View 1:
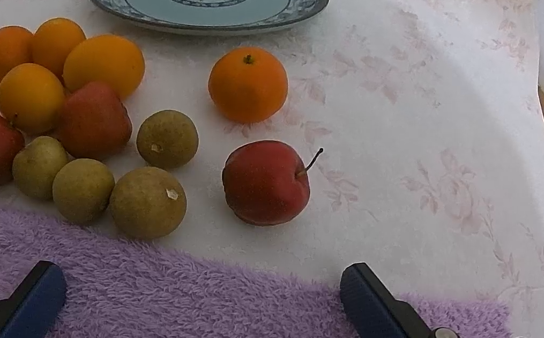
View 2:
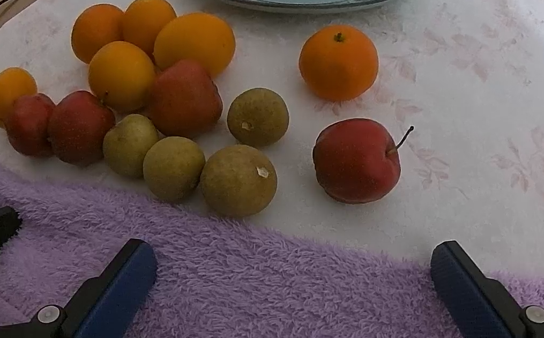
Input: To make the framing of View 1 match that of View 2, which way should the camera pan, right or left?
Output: left
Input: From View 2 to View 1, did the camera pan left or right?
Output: right
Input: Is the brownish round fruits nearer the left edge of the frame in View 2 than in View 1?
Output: no
